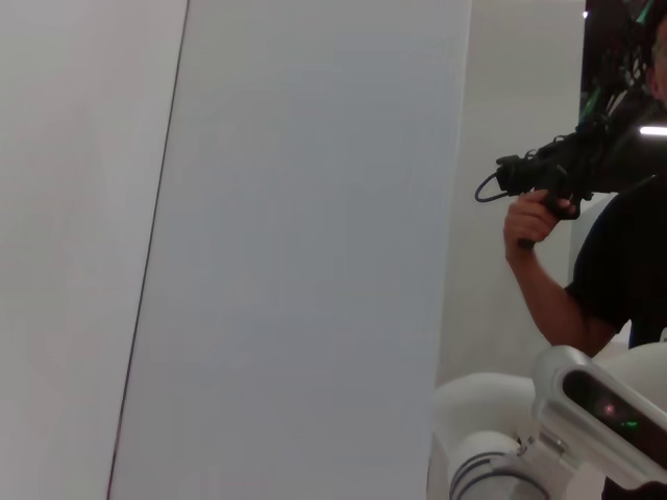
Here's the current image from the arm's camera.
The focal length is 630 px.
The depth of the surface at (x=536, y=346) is 1.7 metres.
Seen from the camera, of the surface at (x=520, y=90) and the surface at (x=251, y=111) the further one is the surface at (x=520, y=90).
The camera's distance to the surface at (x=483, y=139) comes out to 1.9 metres.
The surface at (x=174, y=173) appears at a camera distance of 0.9 metres.
